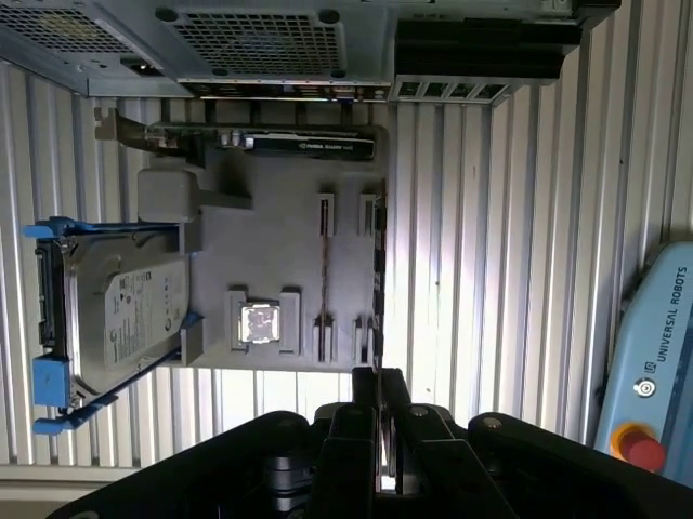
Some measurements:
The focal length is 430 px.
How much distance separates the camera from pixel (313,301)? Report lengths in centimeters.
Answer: Looks like 37.3 cm.
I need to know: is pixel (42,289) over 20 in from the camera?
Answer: no
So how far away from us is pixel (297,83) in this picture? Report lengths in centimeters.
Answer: Maybe 31.1 cm.
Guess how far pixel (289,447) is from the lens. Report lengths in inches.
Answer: Roughly 4.0 in from the viewpoint.
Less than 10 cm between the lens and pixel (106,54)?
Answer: no
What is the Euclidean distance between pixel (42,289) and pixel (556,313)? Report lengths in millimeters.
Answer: That's roughly 378 mm.
